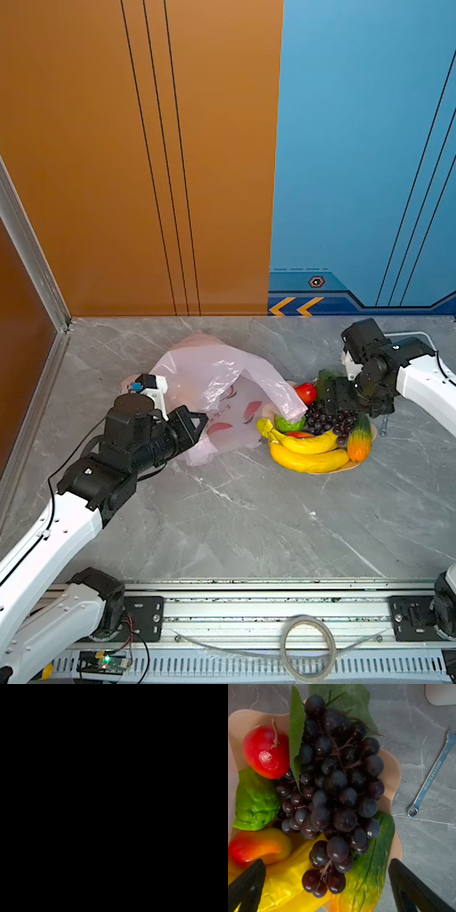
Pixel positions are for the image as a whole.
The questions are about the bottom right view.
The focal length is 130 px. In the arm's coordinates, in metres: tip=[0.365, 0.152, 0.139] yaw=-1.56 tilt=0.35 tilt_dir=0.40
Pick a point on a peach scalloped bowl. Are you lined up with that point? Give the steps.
Peach scalloped bowl: pixel (240, 722)
Going straight down, the gripper lands at: (328, 856)
Error right in the image ≈ -0.104 m
Error up in the image ≈ 0.111 m
Image right, in the arm's axes = (cos(yaw), sin(yaw)) = (cos(-1.56), sin(-1.56)) = (0.011, -1.000)
Image up, in the arm's axes = (-sin(yaw), cos(yaw)) = (1.000, 0.011)
Move = error right × image right + error up × image up = -0.104 × (0.011, -1.000) + 0.111 × (1.000, 0.011) = (0.110, 0.105) m
New position = tip + move = (0.365, 0.152) + (0.110, 0.105) = (0.475, 0.257) m
Length of the move = √(0.110² + 0.105²) = 0.152 m
Lined up (within 0.02 m)? 0.152 ≥ 0.02, so no
